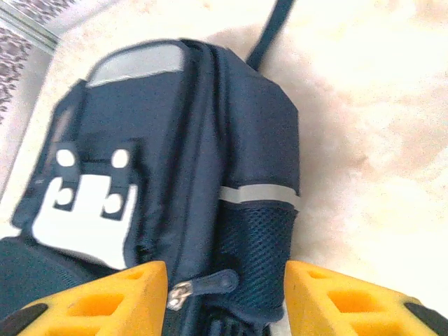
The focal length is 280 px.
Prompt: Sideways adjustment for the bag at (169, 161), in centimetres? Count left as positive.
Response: +3.9

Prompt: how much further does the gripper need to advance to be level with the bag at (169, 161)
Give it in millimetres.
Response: 110

